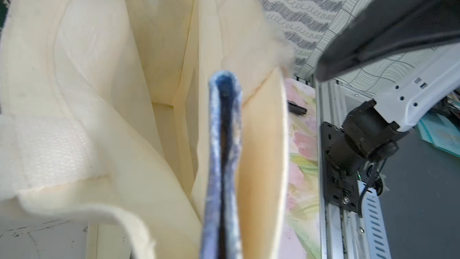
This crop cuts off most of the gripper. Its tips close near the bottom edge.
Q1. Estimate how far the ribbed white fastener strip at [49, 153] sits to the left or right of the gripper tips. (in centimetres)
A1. Left: 6.4 cm

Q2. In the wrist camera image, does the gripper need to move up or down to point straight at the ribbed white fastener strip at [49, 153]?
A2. Up

